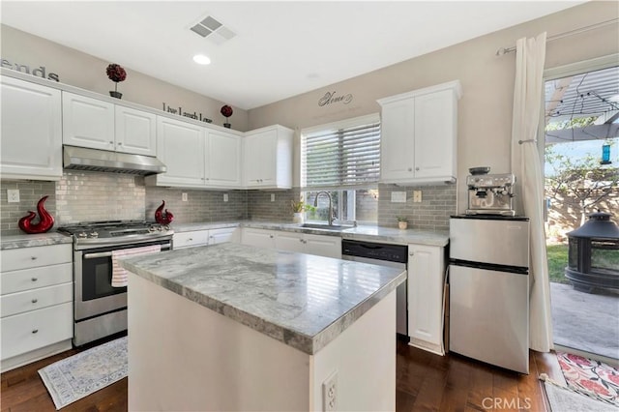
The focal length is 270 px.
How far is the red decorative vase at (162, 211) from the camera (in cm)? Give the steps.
Edges: (163, 200), (163, 225)
Actual size ≈ 30.6 cm
Size in pixels = 225 − 200 = 25 px
Depth = focal length × actual size ÷ size in pixels = 270 × 30.6 ÷ 25 = 330.5 cm
